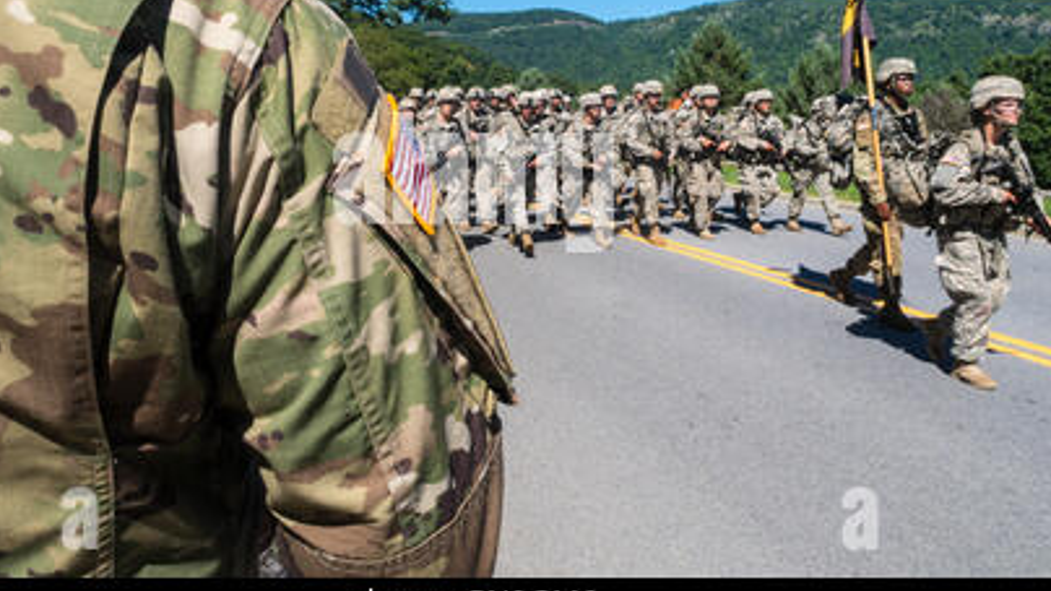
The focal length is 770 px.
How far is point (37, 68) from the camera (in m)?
1.40
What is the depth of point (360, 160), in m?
1.52
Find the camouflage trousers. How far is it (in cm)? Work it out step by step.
Location: (971, 290)
Edges: (969, 363), (971, 233)
Size in the image = √((971 - 969)² + (363 - 233)²) = 130 px
Actual size ≈ 74.8 cm
Depth = focal length · actual size / size in the image = 770 · 74.8 / 130 = 443.0 cm
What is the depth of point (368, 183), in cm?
152.0
